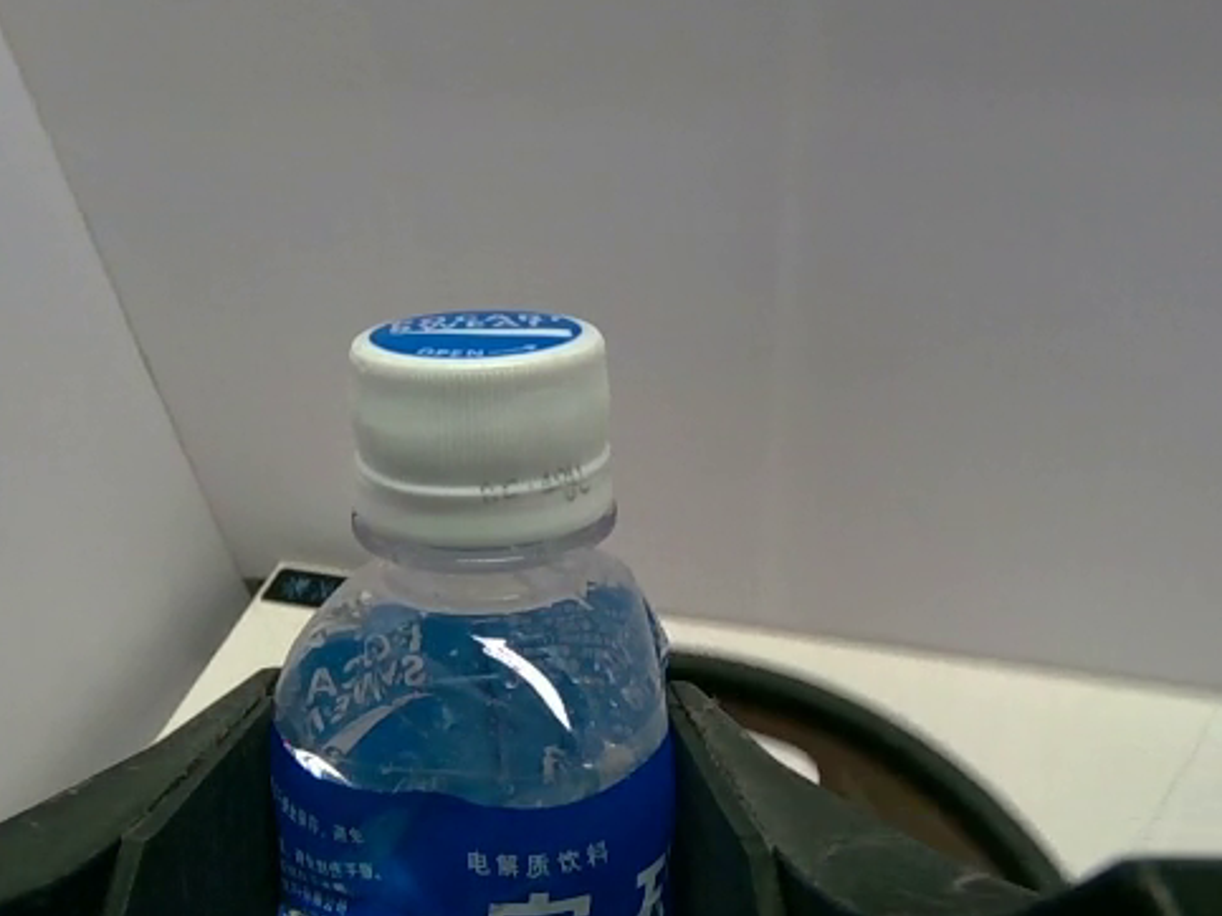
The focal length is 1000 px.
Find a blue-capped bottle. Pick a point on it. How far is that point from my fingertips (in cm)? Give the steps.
Where the fingertips would meet: pixel (479, 698), depth ≈ 14.9 cm
Blue-capped bottle: pixel (474, 765), depth ≈ 11.0 cm
Forward = object depth - fingertip depth = 11.0 - 14.9 = -3.9 cm
Right of the fingertips ≈ 0.1 cm
Down from the fingertips ≈ 0.3 cm
Straight-line distance = √(forward² + right² + down²) = √((-3.9)² + 0.1² + 0.3²) = 3.9 cm
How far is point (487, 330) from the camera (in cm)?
11.8
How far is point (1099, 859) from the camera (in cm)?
46.0
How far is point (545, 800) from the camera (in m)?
0.109
